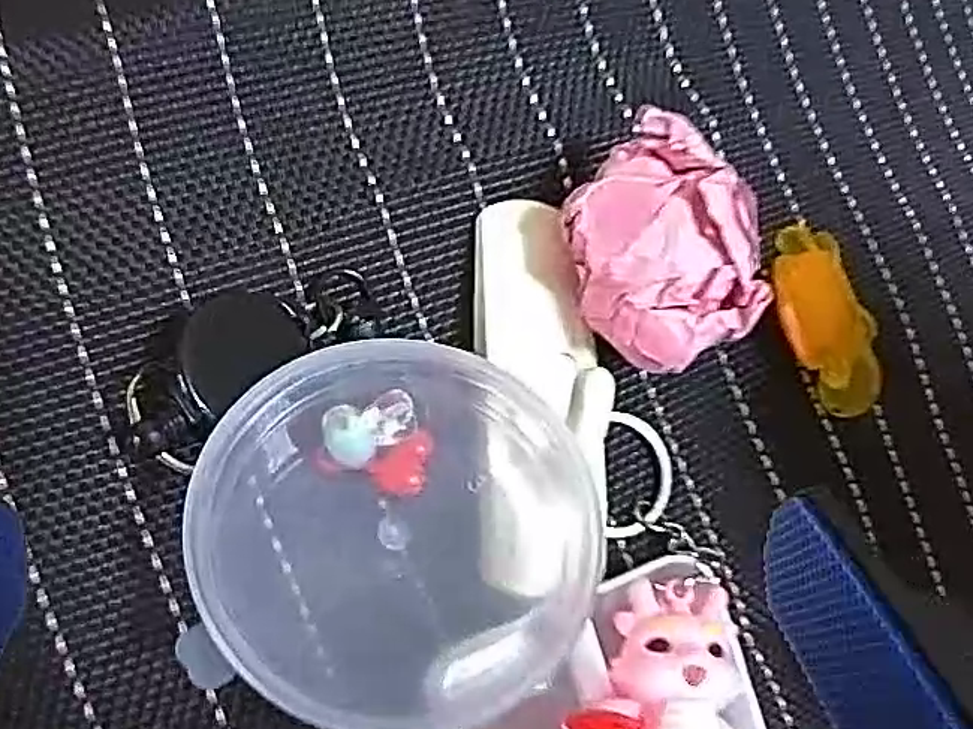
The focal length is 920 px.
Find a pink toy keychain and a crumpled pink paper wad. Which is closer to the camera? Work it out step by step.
Pink toy keychain: at (675, 693), depth ~ 13.0 cm
Crumpled pink paper wad: at (663, 238), depth ~ 15.3 cm
Comparison: 13.0 < 15.3
Answer: pink toy keychain
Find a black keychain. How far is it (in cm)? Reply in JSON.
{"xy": [220, 357], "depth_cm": 14.4}
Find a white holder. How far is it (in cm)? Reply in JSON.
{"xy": [530, 285], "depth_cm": 16.7}
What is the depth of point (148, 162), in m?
0.16
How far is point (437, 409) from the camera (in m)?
0.14
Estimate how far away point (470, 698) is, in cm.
11.8
